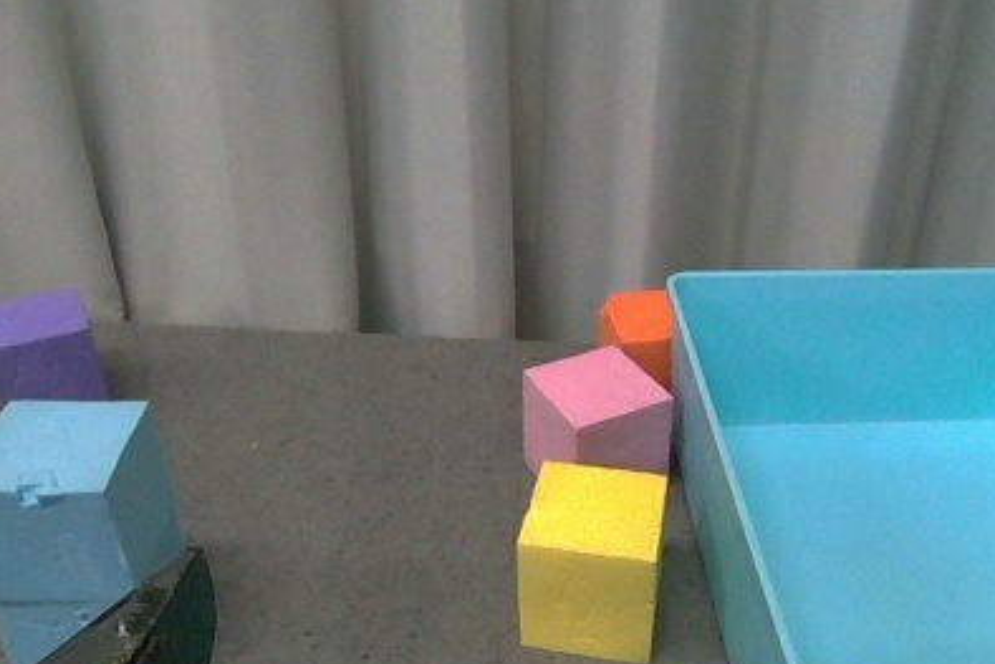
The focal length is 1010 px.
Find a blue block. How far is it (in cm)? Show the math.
Position in the image: (59, 496)
Edges: (66, 402), (66, 602)
Apparent size = 602 − 402 = 200 px
Physical size ≈ 8.2 cm
Depth = focal length × physical size / apparent size = 1010 × 8.2 / 200 = 41.4 cm
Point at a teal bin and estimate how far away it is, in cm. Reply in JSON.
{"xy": [902, 432], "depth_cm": 59.5}
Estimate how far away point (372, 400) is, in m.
0.632
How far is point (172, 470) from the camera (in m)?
0.568
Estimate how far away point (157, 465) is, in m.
0.441
